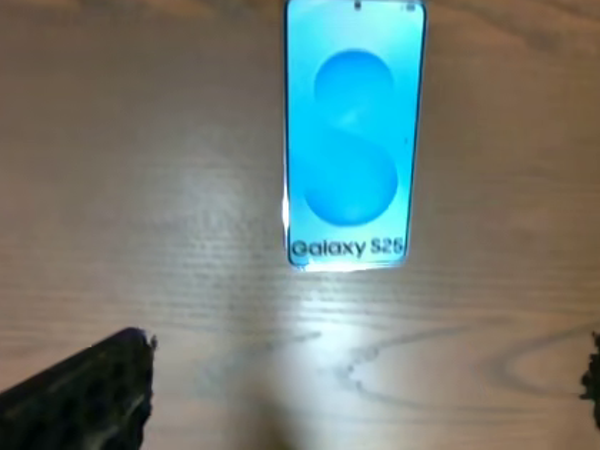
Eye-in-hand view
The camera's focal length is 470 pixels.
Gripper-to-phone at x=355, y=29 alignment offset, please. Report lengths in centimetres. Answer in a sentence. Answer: The horizontal and vertical correction to target the phone at x=355, y=29 is 0.6 cm left and 4.5 cm up.
